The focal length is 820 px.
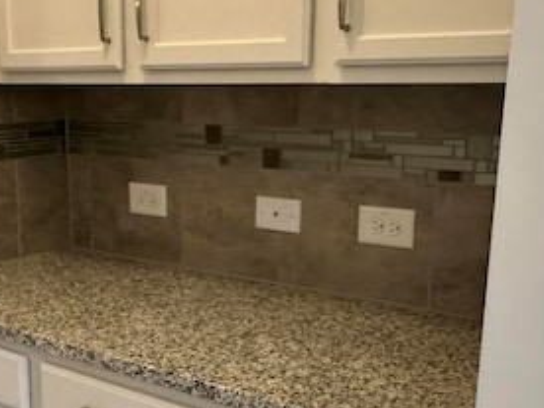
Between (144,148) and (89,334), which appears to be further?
(144,148)

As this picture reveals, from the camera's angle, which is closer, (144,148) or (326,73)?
(326,73)

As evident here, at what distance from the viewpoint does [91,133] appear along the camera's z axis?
7.51 ft

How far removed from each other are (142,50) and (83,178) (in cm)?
66

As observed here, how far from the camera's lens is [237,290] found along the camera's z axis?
196 centimetres

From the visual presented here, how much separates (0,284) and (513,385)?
1407 mm

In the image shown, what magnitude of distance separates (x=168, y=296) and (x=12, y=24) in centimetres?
77

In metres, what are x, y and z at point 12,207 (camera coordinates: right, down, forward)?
(-0.71, 0.01, 2.18)

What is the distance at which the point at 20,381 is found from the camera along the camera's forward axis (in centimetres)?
165

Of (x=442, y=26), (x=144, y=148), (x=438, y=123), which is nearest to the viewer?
(x=442, y=26)

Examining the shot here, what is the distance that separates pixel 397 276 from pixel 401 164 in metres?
0.24

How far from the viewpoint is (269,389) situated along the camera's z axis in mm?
1329

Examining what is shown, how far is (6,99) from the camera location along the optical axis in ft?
7.05

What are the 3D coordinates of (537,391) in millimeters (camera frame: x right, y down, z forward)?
(258, 186, 839)

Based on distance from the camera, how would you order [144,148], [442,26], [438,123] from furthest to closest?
[144,148] → [438,123] → [442,26]

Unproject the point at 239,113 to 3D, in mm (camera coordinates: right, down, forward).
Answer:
(-83, -218, 2018)

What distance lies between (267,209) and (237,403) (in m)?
0.75

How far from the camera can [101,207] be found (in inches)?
90.5

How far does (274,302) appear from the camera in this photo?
1.86m

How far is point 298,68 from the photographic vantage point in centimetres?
160

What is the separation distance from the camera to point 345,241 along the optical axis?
1.90 m

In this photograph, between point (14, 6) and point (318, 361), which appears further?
point (14, 6)

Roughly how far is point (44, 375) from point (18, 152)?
798mm
